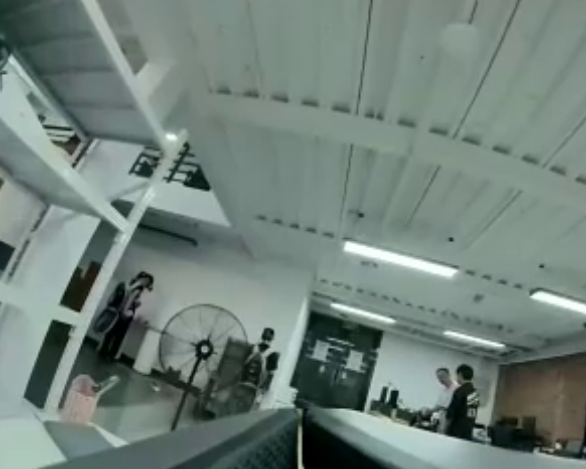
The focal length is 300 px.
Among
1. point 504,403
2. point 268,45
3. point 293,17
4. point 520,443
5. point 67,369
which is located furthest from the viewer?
point 504,403

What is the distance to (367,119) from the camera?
7.272 feet

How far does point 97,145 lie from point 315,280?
4.770 meters

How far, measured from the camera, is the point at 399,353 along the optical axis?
556.8 centimetres

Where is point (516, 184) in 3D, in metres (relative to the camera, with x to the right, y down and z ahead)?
(1.634, -0.395, 1.944)

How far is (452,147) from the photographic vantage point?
2.068 metres

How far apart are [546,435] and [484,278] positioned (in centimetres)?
363.8

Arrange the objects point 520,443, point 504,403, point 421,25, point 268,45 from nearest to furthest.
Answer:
point 421,25 < point 268,45 < point 520,443 < point 504,403

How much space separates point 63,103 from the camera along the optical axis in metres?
1.303

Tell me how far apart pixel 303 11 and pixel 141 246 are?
4.865 metres

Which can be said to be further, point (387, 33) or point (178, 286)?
point (178, 286)

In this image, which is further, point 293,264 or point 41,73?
point 293,264

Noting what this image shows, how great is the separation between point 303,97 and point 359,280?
377.1 cm

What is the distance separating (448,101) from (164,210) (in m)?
4.040

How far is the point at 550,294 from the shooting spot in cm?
279.8

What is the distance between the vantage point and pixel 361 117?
87.76 inches

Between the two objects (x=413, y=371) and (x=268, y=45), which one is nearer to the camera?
(x=268, y=45)

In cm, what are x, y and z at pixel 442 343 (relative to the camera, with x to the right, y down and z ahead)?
(312.8, 224.9, 575.7)

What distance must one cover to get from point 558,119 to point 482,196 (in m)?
1.016

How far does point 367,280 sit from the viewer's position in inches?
205.63

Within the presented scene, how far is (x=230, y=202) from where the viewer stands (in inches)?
144.52

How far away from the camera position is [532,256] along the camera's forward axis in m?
3.001

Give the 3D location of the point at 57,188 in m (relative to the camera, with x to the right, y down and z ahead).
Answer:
(-0.966, -0.205, 1.081)
